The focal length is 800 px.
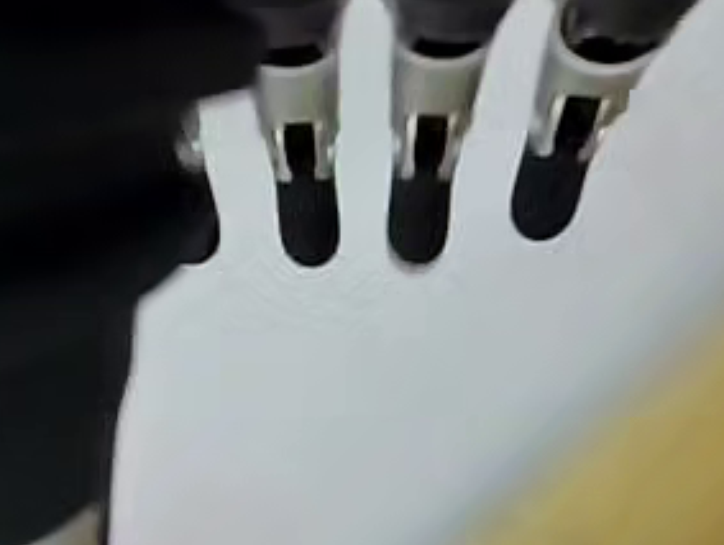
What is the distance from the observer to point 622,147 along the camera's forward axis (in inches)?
7.42

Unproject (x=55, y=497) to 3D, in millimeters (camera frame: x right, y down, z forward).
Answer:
(-22, 16, 53)

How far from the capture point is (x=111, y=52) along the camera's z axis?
4.8 cm

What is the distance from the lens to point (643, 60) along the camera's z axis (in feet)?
0.36

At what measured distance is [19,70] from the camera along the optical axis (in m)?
0.04

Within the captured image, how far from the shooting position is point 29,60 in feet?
0.14

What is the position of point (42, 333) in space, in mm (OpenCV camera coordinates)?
(-20, 4, 49)

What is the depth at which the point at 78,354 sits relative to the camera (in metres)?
0.05

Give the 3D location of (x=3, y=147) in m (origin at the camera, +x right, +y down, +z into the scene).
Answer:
(-0.021, -0.007, 0.046)

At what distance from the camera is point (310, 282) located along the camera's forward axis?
0.631 feet

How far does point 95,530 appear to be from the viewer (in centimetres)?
6.0

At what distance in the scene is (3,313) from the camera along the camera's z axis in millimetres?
47
